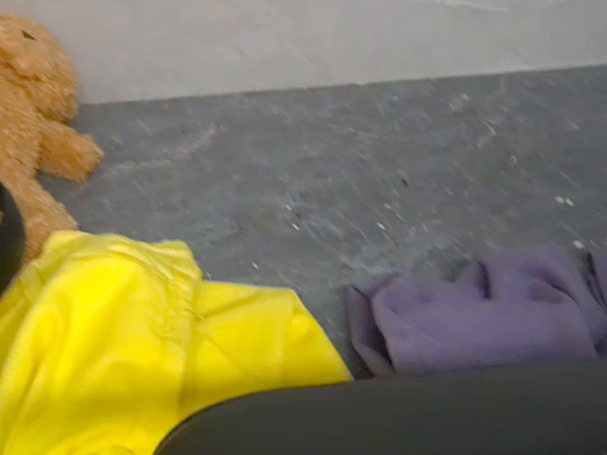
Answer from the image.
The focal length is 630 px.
Query: i need the depth for the surface at 19,70
(Unit: inches) Format: JSON
Result: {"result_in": 21.5}
Query: Guess how far the surface at 60,318 is from the lens. (Unit: inches) Format: JSON
Result: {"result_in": 12.6}
Query: Tell me the distance from the viewpoint to the surface at 491,7. (Unit: inches) Format: JSON
Result: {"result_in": 29.5}
Query: Which is nearer in depth, the surface at 222,100 or the surface at 15,246? Format: JSON
Result: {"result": "surface at 15,246"}
Query: How far apart, point to point, are the surface at 491,7 and the surface at 15,246 in inches? Format: JSON
Result: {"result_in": 23.0}
